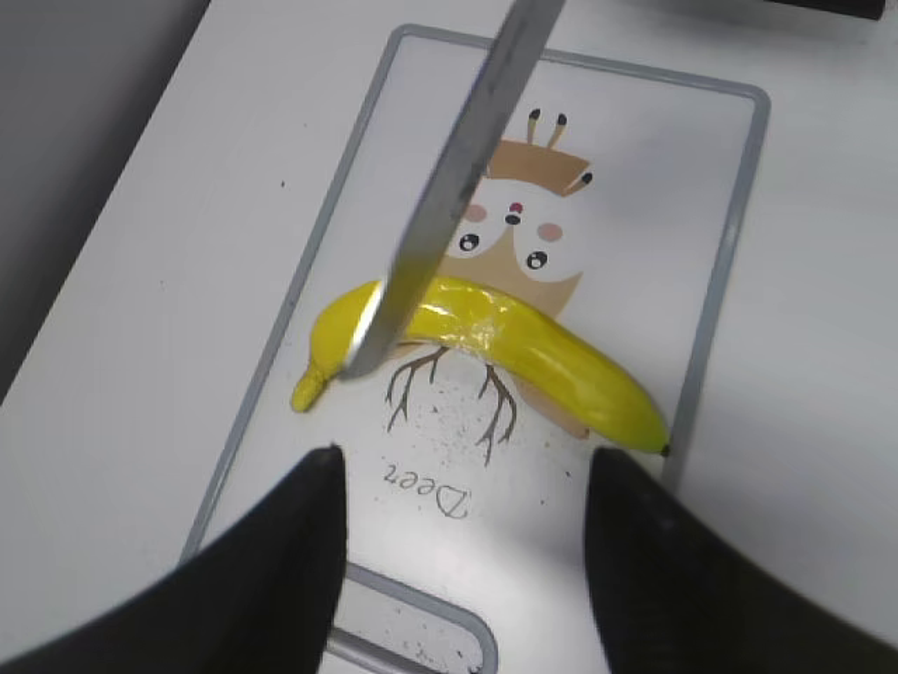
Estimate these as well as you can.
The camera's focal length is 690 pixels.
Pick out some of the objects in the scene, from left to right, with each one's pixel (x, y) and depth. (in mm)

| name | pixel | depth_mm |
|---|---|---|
| yellow banana | [491, 325] | 326 |
| white cutting board | [634, 250] | 358 |

